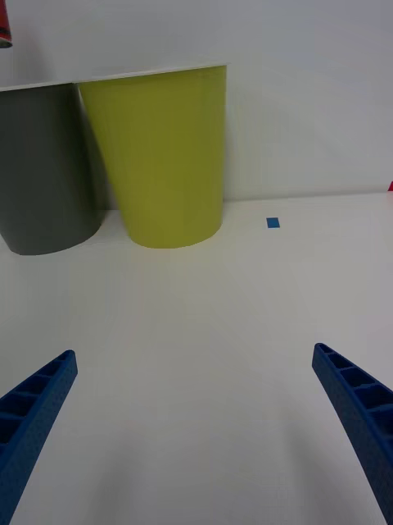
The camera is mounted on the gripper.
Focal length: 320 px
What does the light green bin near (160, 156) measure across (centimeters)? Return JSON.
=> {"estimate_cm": 16.9}
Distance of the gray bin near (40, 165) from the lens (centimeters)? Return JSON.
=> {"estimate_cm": 45.6}
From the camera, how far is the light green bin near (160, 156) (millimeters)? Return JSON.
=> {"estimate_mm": 408}
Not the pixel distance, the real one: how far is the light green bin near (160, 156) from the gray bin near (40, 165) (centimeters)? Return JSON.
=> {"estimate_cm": 18.2}
